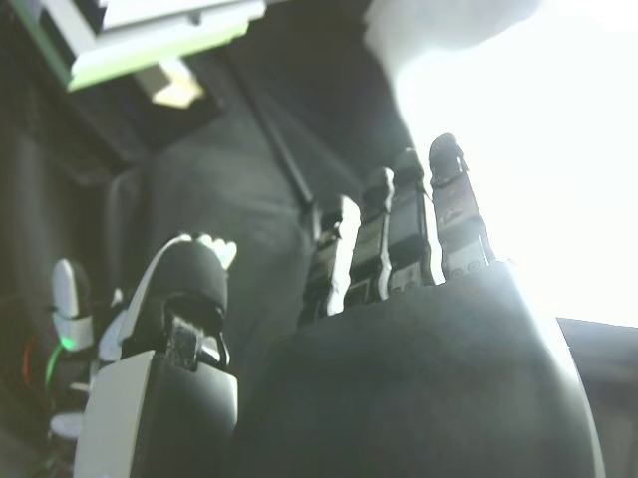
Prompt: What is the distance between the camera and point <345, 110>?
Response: approx. 90.1 cm

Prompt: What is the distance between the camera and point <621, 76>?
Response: approx. 49.4 cm

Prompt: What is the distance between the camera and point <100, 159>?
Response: approx. 52.0 cm

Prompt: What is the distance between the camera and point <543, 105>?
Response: approx. 60.1 cm

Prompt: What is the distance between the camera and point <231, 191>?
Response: approx. 80.5 cm

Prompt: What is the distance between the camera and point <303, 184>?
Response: approx. 90.3 cm

